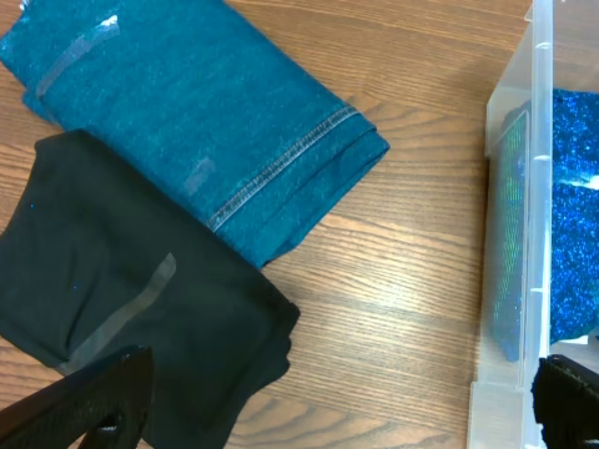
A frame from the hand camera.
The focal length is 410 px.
Q1. How long is a straight line from the fingertips to the black cloth at [86, 245]?
1. 42.5 cm
2. 28.2 cm
A1. 2.

Q2. the blue cloth at [152, 72] relative to the jaws, all three axes please
1. 15.9 cm right, 3.9 cm up and 27.9 cm forward
2. 15.9 cm left, 3.9 cm up and 27.9 cm forward
3. 15.9 cm right, 3.9 cm down and 27.9 cm forward
4. 15.9 cm left, 3.9 cm down and 27.9 cm forward
A2. 2.

